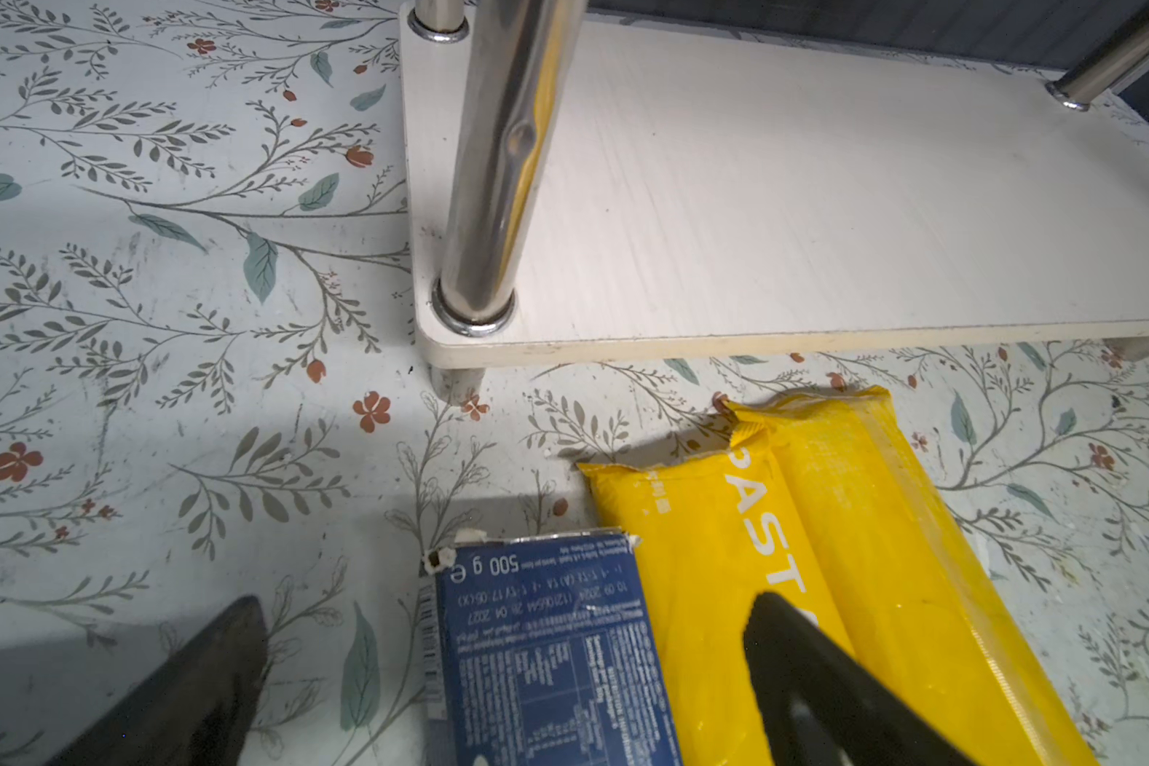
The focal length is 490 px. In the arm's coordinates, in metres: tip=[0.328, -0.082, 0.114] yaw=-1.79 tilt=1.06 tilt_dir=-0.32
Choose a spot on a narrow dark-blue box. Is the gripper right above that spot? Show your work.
Narrow dark-blue box: pixel (546, 685)
Going straight down, the gripper lands at: (466, 641)
Offset right in the image ≈ 0.026 m
Offset up in the image ≈ -0.011 m
Image right, in the arm's axes = (cos(yaw), sin(yaw)) = (cos(-1.79), sin(-1.79)) = (-0.217, -0.976)
Image up, in the arm's axes = (-sin(yaw), cos(yaw)) = (0.976, -0.217)
Move = offset right × image right + offset up × image up = 0.026 × (-0.217, -0.976) + (-0.011) × (0.976, -0.217) = (-0.016, -0.023) m
New position = tip + move = (0.328, -0.082) + (-0.016, -0.023) = (0.312, -0.105) m
Length of the move = √((-0.016)² + (-0.023)²) = 0.028 m
Lined up (within 0.02 m)? 0.028 ≥ 0.02, so no
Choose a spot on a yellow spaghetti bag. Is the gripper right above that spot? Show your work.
Yellow spaghetti bag: pixel (939, 643)
Going straight down, the gripper lands at: (466, 641)
Offset right in the image ≈ 0.179 m
Offset up in the image ≈ 0.002 m
Image right, in the arm's axes = (cos(yaw), sin(yaw)) = (cos(-1.79), sin(-1.79)) = (-0.217, -0.976)
Image up, in the arm's axes = (-sin(yaw), cos(yaw)) = (0.976, -0.217)
Move = offset right × image right + offset up × image up = 0.179 × (-0.217, -0.976) + 0.002 × (0.976, -0.217) = (-0.037, -0.175) m
New position = tip + move = (0.328, -0.082) + (-0.037, -0.175) = (0.291, -0.257) m
Length of the move = √((-0.037)² + (-0.175)²) = 0.179 m
Lined up (within 0.02 m)? 0.179 ≥ 0.02, so no
